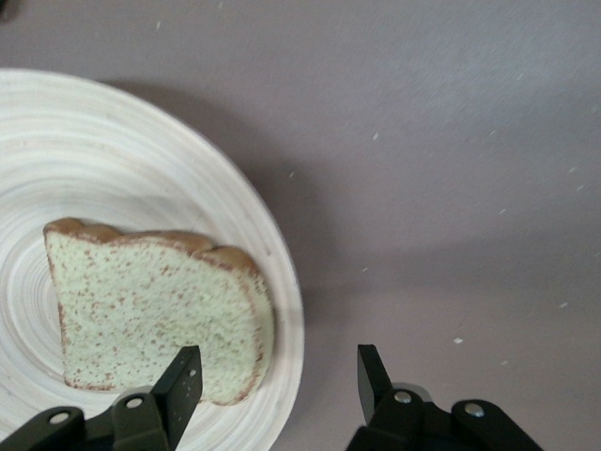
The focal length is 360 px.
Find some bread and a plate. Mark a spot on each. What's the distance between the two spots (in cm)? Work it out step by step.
Bread: at (145, 295), depth ≈ 22.5 cm
Plate: at (90, 152), depth ≈ 21.5 cm
Gap in the image plane ≈ 9.2 cm
Depth gap = 22.5 − 21.5 = 1.0 cm
Straight-line distance = √(gap in the image plane² + depth gap²) = √(9.2² + 1.0²) = 9.3 cm
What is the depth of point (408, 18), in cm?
21.1
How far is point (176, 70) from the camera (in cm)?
22.7
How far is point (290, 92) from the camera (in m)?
0.225
